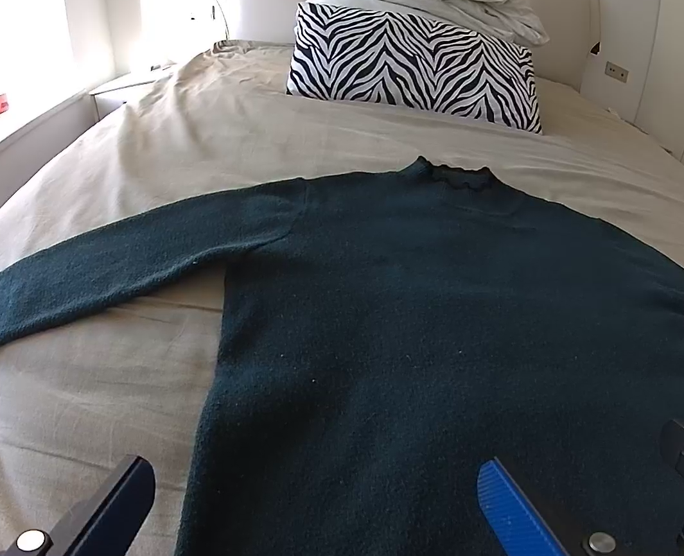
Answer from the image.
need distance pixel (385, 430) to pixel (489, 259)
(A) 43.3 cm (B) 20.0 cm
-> (B)
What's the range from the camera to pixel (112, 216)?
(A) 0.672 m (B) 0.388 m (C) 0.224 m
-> (B)
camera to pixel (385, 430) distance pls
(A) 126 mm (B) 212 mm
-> (B)
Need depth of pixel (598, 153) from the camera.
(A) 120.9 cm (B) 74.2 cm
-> (B)
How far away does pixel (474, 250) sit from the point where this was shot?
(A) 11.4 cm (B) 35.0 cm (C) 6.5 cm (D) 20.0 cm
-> (B)
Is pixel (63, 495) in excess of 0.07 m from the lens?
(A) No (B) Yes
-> (B)
